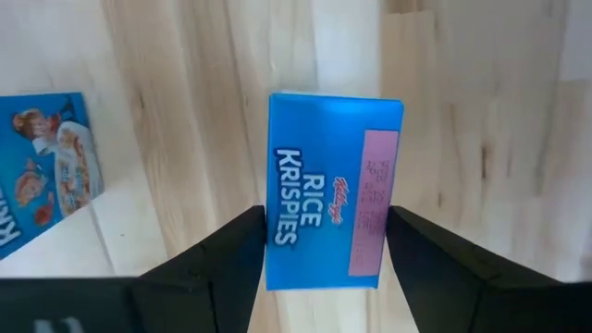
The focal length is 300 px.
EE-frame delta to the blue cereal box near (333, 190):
1 millimetre to the right; 13 millimetres up; 3 millimetres back
